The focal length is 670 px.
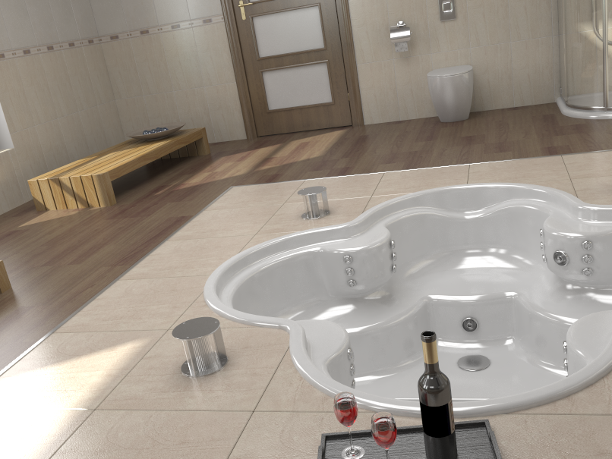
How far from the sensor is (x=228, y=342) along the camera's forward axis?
2.23 m

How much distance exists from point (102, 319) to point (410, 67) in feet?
12.2

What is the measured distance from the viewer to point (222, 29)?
5.78 m

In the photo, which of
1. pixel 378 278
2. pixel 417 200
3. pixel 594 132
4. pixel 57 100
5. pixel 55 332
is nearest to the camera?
pixel 55 332

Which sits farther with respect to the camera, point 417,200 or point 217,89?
point 217,89

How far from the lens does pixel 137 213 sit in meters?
4.11

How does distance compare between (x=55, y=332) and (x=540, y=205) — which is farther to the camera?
(x=540, y=205)

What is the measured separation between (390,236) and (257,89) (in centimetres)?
311

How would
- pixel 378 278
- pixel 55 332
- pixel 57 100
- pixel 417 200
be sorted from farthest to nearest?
1. pixel 57 100
2. pixel 417 200
3. pixel 378 278
4. pixel 55 332

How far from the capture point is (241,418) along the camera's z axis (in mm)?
1789

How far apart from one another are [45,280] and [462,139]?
9.26ft

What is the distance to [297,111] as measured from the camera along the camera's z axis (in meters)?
5.87

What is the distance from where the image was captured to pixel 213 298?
257cm

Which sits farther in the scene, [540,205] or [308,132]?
[308,132]

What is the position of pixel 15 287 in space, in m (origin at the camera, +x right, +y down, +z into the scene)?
(-1.37, 0.27, 3.15)

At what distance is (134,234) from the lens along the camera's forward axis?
3670 millimetres

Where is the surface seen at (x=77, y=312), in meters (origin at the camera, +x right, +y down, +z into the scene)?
(-0.92, 0.34, 2.71)

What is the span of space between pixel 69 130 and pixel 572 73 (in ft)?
12.7

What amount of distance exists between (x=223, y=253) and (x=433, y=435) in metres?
1.82

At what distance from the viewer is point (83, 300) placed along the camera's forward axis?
2.84 meters

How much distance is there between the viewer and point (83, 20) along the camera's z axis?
587cm

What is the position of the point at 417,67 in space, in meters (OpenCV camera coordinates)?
(0.90, -1.30, 5.48)

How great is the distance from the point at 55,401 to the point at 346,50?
13.8 ft
